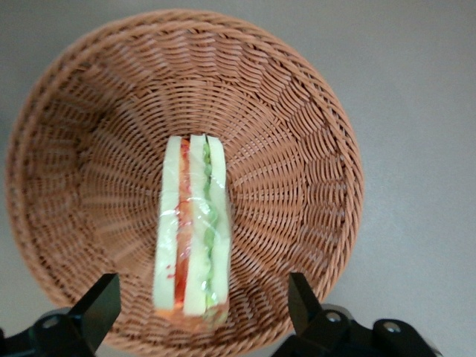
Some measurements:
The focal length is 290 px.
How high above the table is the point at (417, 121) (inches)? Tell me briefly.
The point at (417, 121) is 0.0 inches above the table.
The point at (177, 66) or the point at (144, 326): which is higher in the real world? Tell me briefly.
The one that's higher is the point at (144, 326).
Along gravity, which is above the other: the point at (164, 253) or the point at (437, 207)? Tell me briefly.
The one that's higher is the point at (164, 253).
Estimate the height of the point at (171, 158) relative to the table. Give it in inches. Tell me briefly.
The point at (171, 158) is 2.1 inches above the table.
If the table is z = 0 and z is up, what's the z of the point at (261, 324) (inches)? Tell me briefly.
The point at (261, 324) is 1.7 inches above the table.
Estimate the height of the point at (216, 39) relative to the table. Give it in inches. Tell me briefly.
Relative to the table, the height of the point at (216, 39) is 1.8 inches.
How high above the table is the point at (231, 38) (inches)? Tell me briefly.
The point at (231, 38) is 1.9 inches above the table.
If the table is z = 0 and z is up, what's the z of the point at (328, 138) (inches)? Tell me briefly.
Measured up from the table, the point at (328, 138) is at 1.8 inches.
